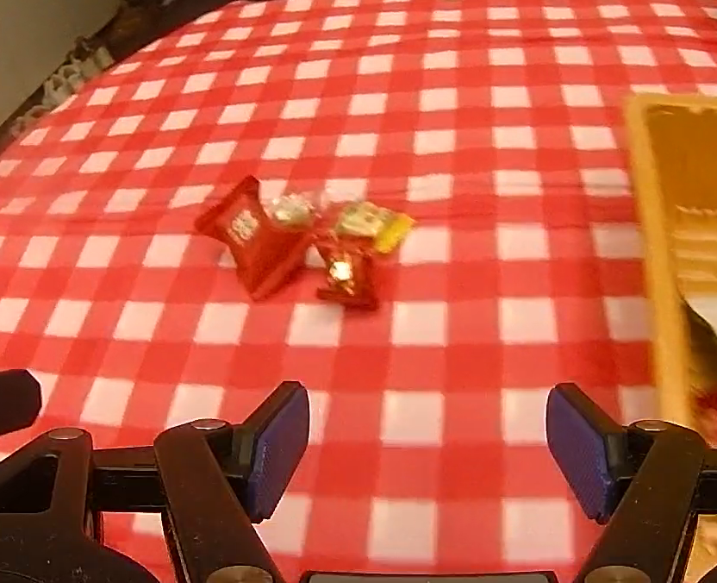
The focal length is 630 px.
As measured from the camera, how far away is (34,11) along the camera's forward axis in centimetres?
211.0

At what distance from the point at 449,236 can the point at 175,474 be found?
0.977ft

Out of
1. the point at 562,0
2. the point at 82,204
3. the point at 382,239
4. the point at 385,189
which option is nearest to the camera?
the point at 382,239

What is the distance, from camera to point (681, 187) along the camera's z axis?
0.337 metres

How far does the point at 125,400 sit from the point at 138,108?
322 millimetres

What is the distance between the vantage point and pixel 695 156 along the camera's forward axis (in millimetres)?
325

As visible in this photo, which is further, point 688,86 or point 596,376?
point 688,86

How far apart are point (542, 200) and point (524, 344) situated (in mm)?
106

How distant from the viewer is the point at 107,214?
43.6 centimetres

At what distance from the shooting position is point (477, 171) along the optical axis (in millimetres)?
401

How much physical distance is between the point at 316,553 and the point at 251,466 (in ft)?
0.589

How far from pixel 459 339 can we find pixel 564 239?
0.090 meters

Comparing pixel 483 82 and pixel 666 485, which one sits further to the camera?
pixel 483 82

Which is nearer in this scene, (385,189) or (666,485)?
(666,485)

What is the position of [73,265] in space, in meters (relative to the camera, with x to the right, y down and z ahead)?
(-0.194, -0.015, 0.407)

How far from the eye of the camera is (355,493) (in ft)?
0.886

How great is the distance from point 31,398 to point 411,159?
29.9 cm

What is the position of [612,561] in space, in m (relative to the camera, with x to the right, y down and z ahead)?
(0.026, 0.029, 0.061)

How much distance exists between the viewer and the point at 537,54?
49.1cm

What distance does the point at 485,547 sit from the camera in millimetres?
242

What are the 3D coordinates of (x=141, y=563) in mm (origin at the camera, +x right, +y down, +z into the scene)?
(-98, 121, 257)

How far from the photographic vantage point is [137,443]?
30.5cm

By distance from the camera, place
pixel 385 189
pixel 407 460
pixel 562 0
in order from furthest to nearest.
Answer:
pixel 562 0 → pixel 385 189 → pixel 407 460
